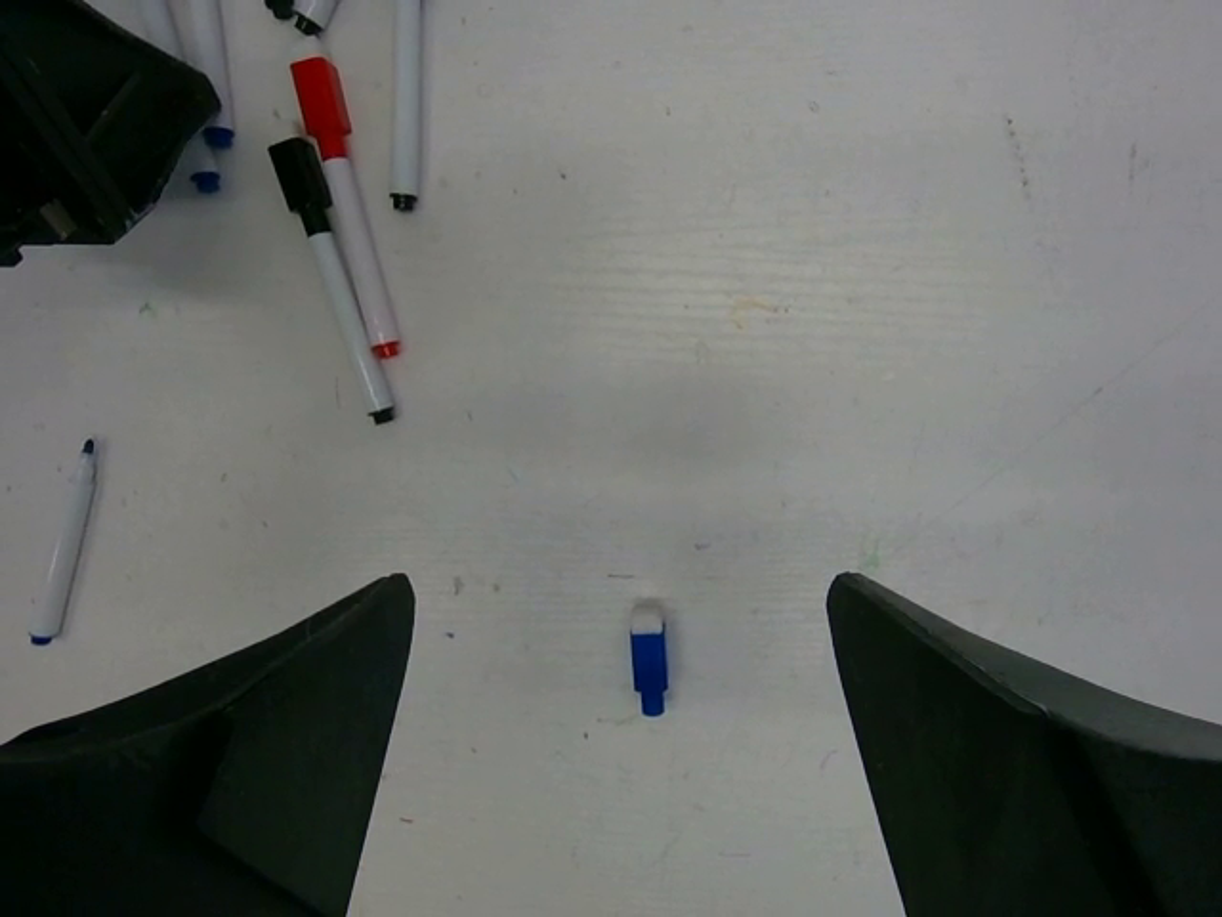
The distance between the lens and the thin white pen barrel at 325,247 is 0.27 metres.
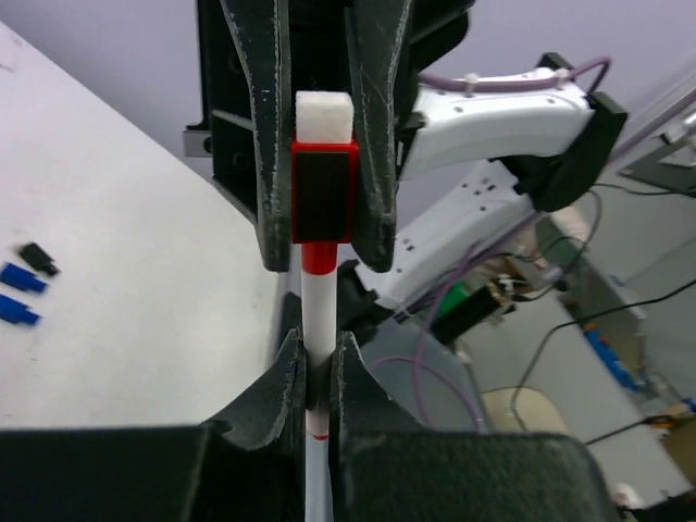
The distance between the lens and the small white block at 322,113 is 0.08 metres.
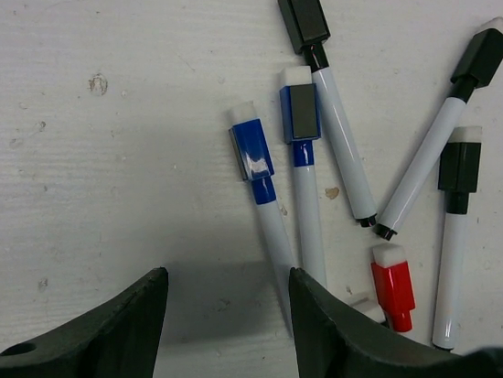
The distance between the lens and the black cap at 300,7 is 0.14 metres.
